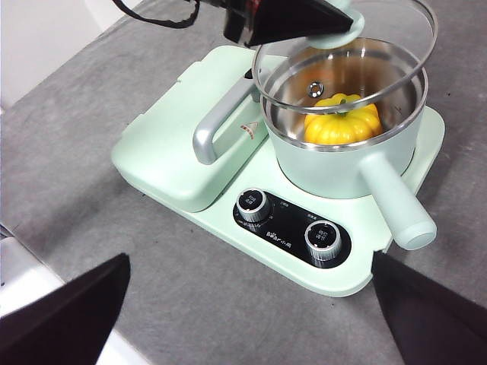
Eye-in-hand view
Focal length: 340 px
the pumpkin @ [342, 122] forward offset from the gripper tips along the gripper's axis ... 24.6 centimeters
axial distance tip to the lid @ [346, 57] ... 28.8 centimeters
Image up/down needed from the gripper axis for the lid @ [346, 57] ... Up
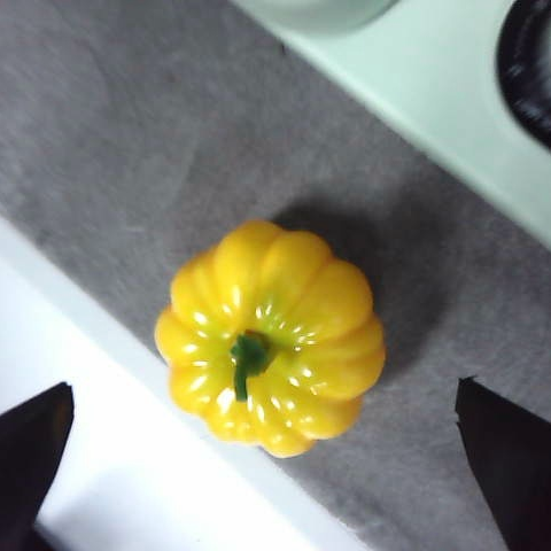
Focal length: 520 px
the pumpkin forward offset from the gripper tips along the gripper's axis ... 4.6 centimeters
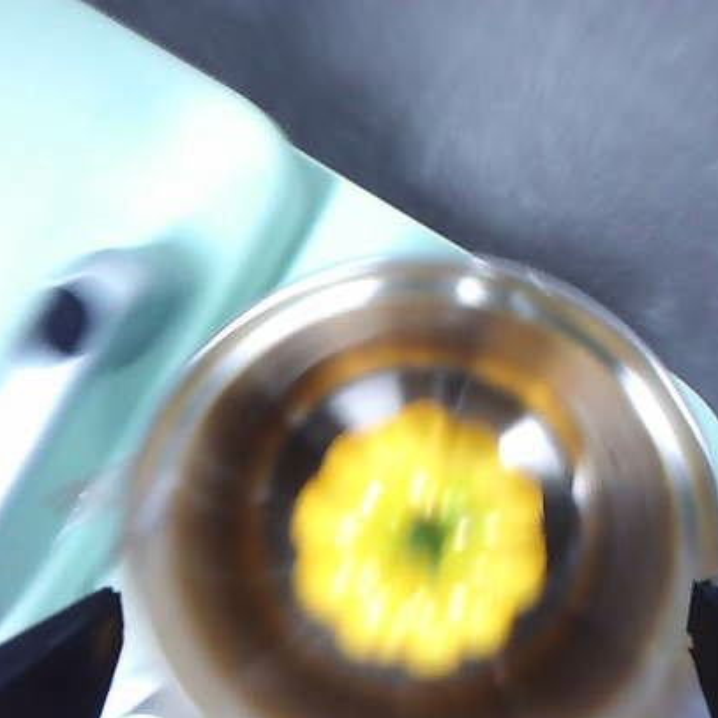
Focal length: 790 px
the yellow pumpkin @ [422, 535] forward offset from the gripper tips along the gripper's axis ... 10.0 centimeters
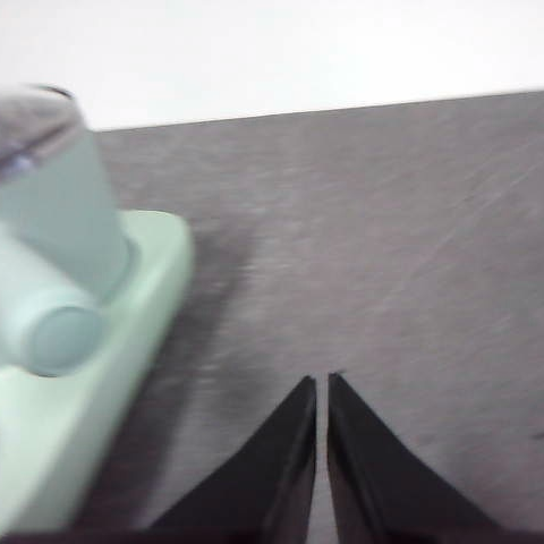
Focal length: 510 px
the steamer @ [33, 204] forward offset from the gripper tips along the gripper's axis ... 11.8 centimeters
